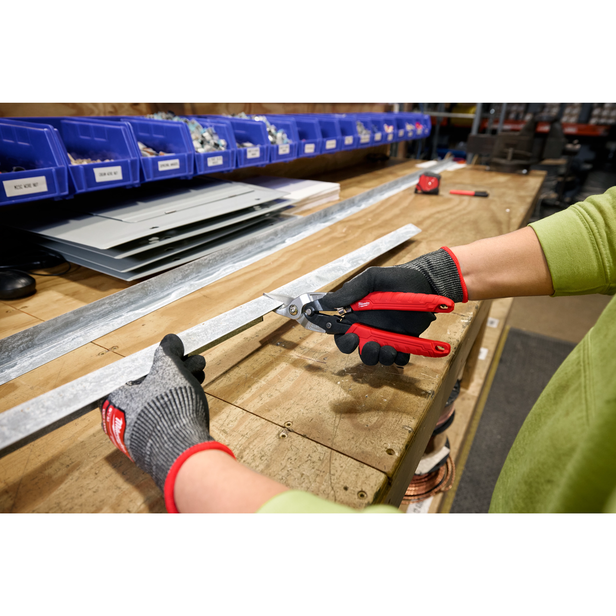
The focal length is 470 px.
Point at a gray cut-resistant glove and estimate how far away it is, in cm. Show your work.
Location: (159, 411)
Endpoints: (137, 466), (183, 345)
Size in pixels = √((183 - 137)² + (466 - 345)²) = 129 px
True size ≈ 14.4 cm
Distance from the camera = focal length · true size / size in pixels = 470 · 14.4 / 129 = 52.5 cm
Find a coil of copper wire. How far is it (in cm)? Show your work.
Location: (430, 483)
Endpoints: (402, 501), (455, 468)
Size in pixels = √((455 - 402)² + (501 - 468)²) = 62 px
True size ≈ 16.7 cm
Distance from the camera = focal length · true size / size in pixels = 470 · 16.7 / 62 = 126.6 cm
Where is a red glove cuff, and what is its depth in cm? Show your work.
Location: (179, 466)
Endpoints: (164, 505), (213, 440)
Size in pixels = √((213 - 164)² + (505 - 440)²) = 81 px
True size ≈ 8.1 cm
Distance from the camera = focal length · true size / size in pixels = 470 · 8.1 / 81 = 47.0 cm
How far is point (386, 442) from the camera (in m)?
0.56
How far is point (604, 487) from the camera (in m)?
0.43
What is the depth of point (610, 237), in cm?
63.8
